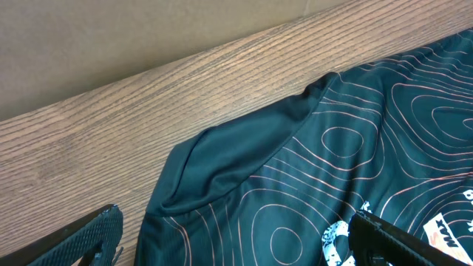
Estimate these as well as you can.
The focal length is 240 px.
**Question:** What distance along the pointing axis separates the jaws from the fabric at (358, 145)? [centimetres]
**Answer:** 10.8 cm.

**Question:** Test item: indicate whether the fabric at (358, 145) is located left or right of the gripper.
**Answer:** Right, as far as I can tell.

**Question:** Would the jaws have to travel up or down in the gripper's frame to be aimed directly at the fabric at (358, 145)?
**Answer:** Move the gripper down.

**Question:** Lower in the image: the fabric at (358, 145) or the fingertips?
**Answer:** In the image, the fingertips appear lower than the fabric at (358, 145).

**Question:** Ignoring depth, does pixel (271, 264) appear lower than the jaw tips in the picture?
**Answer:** Yes.

